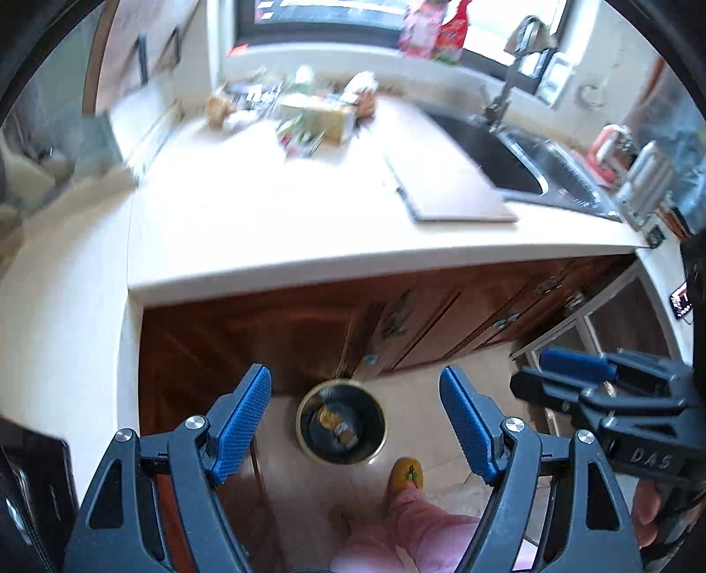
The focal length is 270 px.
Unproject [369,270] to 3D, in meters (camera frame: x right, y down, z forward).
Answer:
(0.017, -0.028, 0.270)

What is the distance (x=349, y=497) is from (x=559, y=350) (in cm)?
86.0

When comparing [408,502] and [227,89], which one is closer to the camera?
[227,89]

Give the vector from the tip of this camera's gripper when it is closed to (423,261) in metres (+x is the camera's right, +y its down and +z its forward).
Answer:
(0.077, -0.074, 0.150)

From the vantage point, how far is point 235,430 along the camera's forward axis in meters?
0.077

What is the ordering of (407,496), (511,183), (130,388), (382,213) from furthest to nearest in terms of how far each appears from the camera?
(407,496) > (511,183) > (382,213) > (130,388)

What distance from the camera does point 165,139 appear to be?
33.4 centimetres

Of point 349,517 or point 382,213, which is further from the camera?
point 349,517

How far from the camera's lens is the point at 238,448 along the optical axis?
0.254 feet

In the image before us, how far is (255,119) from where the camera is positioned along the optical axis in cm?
37.3

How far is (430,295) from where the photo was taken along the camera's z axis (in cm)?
39.8

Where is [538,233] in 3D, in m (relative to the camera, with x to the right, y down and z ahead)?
(0.270, -0.094, 0.318)

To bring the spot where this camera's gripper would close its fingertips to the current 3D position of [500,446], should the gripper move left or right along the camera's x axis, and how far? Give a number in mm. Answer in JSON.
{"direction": "right", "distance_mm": 46}

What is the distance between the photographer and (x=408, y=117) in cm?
43.9

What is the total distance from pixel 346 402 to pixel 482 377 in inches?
22.65

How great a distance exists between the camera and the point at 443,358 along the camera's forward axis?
2.883ft

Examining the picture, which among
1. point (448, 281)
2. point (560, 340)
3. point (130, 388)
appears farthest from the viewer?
point (560, 340)

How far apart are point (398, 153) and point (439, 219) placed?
138 mm

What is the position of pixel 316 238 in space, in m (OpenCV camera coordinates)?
(-0.034, -0.057, 0.253)

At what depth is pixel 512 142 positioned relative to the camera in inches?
22.04

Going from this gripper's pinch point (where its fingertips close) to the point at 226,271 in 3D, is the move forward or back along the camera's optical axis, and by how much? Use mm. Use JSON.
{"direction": "forward", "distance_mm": 93}

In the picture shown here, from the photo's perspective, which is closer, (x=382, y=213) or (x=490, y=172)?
(x=382, y=213)

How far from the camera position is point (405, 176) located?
0.314 m

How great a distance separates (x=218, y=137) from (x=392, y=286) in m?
0.362

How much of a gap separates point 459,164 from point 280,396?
83.8 cm

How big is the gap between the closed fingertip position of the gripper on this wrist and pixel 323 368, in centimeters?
49.7

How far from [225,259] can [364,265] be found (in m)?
0.132
